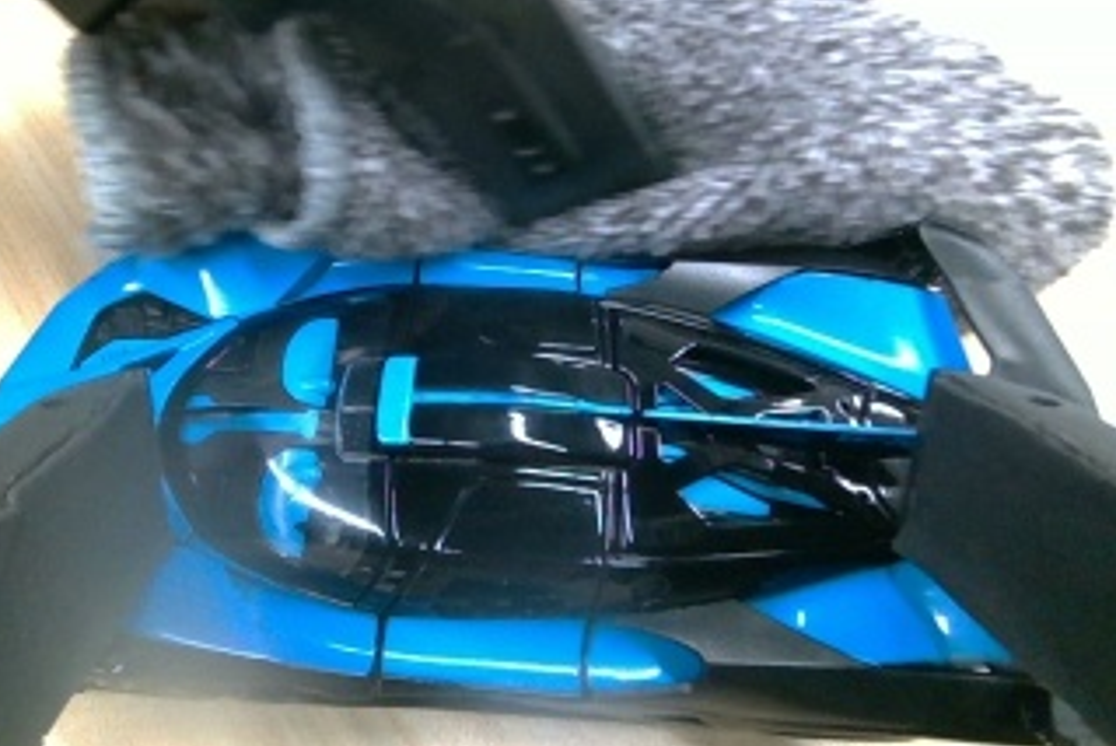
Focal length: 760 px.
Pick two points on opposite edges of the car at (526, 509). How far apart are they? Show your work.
Actual size ≈ 5.9 cm
Opposite edges: (525, 703), (529, 255)
Size in the image = √((529 - 525)² + (703 - 255)²) = 448 px
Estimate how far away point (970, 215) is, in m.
0.106
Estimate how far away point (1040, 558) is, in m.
0.066
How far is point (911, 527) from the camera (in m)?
0.082
